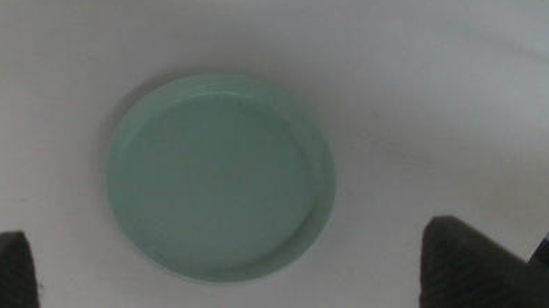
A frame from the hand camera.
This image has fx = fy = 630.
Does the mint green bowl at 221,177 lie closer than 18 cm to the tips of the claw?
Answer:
no
